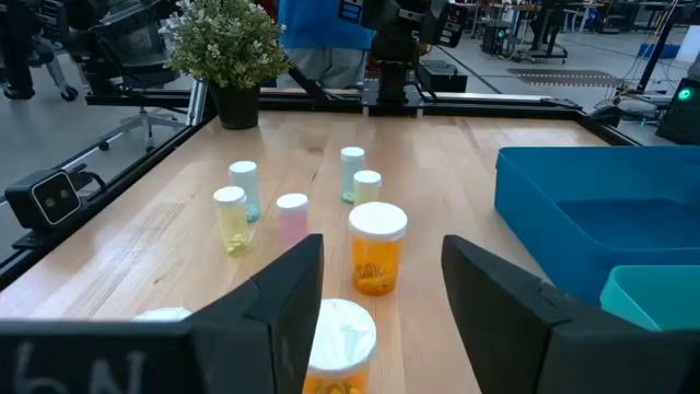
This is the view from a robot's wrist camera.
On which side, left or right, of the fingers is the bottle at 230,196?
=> Left, as far as I can tell.
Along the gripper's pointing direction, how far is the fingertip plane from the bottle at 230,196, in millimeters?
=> 194 mm from the fingertips.
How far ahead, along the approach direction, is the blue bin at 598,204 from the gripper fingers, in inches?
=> Around 11.9 in forward.
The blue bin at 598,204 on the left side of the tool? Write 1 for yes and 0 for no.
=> 0
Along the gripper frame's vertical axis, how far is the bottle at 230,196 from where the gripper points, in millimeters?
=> The TCP, moving up or down in the gripper's own frame to center on the bottle at 230,196, needs to go 52 mm down.
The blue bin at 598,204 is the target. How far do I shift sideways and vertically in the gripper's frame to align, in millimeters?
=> Move the gripper 289 mm right and 102 mm down.
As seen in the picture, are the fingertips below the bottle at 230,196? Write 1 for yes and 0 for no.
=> 1.
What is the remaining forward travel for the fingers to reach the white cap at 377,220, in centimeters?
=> 15.7 cm from the fingertips.
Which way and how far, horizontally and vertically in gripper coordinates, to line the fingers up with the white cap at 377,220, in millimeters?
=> Go 11 mm right and 58 mm down.
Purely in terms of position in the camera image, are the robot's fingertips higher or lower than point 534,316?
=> In the camera image, the robot's fingertips appear higher than point 534,316.
